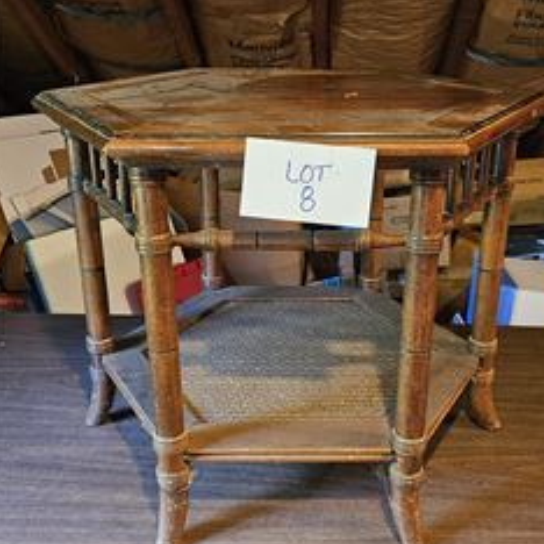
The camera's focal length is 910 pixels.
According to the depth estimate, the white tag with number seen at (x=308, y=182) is 90.4 centimetres from the camera.
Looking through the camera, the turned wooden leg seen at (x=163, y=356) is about 99.0 centimetres away.
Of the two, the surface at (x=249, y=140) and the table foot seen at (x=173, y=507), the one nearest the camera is the surface at (x=249, y=140).
